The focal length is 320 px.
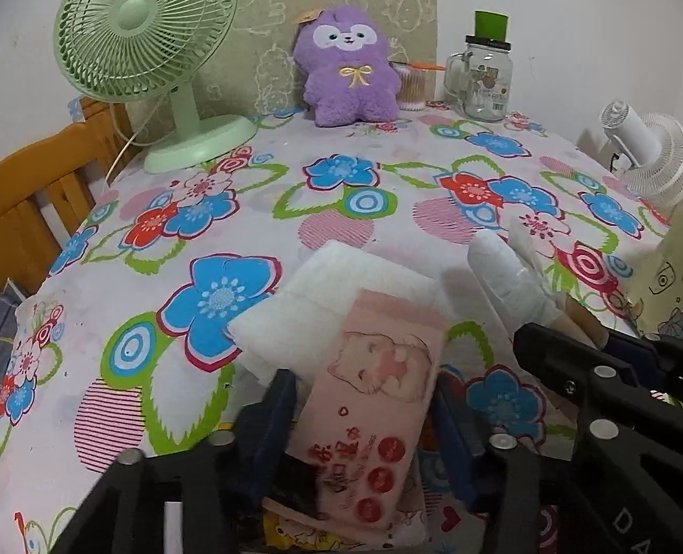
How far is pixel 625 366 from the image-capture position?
64 mm

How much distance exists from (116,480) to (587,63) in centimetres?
93.7

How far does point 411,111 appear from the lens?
1.487ft

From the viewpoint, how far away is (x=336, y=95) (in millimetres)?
376

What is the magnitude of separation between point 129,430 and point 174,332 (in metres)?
0.064

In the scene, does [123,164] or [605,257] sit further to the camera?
[123,164]

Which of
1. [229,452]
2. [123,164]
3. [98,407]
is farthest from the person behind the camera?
[123,164]

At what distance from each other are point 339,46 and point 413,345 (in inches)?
16.63

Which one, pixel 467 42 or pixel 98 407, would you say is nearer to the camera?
pixel 98 407

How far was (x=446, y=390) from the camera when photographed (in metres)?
0.098

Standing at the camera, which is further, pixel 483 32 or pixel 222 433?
pixel 483 32

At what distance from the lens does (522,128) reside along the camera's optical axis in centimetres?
41.8

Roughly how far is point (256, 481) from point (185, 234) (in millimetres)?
224

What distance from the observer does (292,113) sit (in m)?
0.475

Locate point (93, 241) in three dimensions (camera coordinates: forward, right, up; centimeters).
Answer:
(25.8, -25.6, 4.1)

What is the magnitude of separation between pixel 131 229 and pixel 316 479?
28.7 cm

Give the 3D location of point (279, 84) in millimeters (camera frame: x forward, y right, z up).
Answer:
(468, -109, 327)

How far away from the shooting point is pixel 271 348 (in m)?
0.133

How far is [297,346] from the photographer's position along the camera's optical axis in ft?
0.429

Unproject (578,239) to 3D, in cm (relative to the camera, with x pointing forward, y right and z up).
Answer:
(20.9, 19.2, 3.4)

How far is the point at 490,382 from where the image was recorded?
13.6 centimetres

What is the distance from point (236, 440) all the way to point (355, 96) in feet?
1.371

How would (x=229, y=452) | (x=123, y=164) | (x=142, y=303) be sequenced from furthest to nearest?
1. (x=123, y=164)
2. (x=142, y=303)
3. (x=229, y=452)
